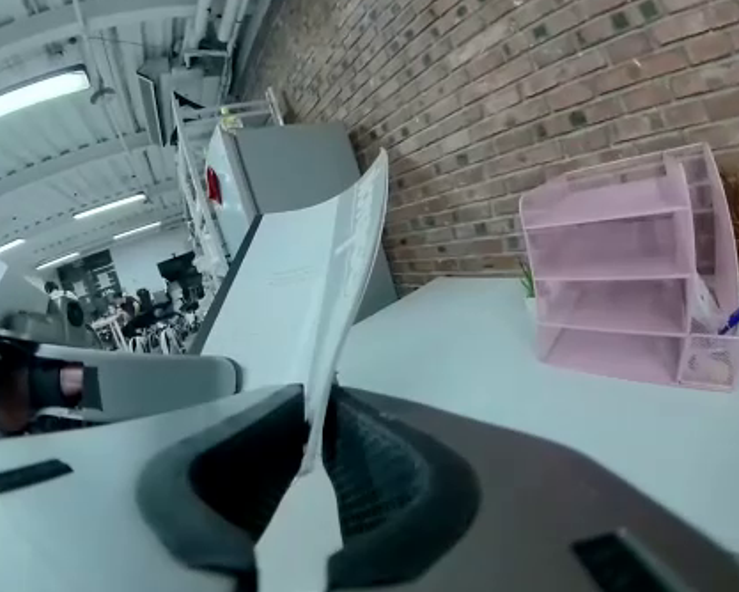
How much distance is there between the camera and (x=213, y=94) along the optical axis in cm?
163.1

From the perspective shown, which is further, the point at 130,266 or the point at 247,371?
the point at 130,266

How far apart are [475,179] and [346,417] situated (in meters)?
0.871

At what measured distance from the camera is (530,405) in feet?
1.274

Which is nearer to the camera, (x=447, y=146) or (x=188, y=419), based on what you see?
(x=188, y=419)

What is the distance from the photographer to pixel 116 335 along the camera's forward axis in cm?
343.5

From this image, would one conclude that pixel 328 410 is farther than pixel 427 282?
No

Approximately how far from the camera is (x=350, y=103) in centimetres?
98.4

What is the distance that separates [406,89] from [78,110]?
2.928 meters

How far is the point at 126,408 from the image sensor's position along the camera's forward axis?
0.084m

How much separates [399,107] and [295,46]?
0.823 m

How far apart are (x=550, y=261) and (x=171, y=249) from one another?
4.827 metres

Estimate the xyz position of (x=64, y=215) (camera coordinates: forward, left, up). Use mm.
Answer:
(2161, 4275, 992)

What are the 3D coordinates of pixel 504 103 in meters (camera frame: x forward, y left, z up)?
(0.609, -0.399, 0.506)

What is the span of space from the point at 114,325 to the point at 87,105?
12.415 feet

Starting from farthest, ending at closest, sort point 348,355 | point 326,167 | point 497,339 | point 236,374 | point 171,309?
point 171,309 > point 326,167 > point 348,355 > point 497,339 > point 236,374

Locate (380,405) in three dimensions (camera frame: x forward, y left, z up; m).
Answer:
(0.096, -0.005, -0.039)

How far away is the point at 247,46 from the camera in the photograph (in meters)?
1.319

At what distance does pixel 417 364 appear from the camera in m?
0.591

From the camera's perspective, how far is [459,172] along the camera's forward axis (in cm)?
81.4

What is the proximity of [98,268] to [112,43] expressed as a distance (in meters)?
3.678

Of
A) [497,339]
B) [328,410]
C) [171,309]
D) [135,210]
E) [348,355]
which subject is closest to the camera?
[328,410]

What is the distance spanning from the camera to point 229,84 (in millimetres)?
1556
